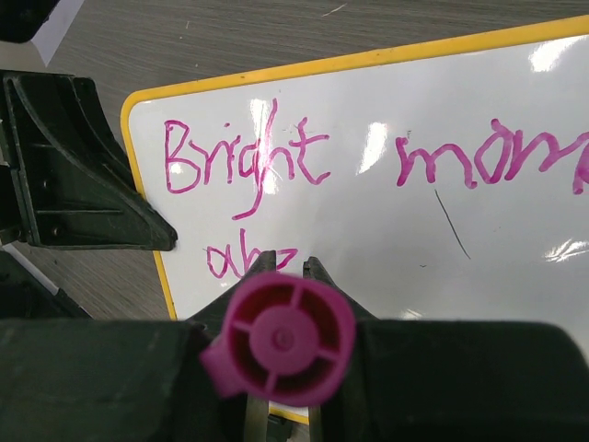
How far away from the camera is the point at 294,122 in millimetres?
164

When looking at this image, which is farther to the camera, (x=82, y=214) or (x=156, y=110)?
(x=82, y=214)

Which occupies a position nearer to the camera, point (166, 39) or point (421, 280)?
point (421, 280)

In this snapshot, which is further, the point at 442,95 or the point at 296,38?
the point at 296,38

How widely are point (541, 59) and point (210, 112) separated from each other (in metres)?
0.139

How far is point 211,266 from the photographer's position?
0.712 ft

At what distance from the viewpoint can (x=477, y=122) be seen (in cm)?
13.4

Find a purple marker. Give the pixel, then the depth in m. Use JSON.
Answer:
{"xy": [280, 341], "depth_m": 0.049}

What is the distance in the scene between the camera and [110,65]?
45.8 centimetres

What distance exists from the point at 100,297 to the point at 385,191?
32.4cm

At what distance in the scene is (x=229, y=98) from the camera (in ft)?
0.568

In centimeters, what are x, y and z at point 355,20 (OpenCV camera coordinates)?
(5.4, -18.1, 32.4)

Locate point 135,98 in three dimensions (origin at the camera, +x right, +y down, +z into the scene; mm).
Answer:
(-88, -67, 197)

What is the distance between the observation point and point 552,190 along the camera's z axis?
0.429 ft

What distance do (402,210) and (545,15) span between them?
0.223 meters

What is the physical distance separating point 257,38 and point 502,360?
39.4cm

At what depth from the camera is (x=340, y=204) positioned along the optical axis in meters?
0.168

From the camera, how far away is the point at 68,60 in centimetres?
50.2
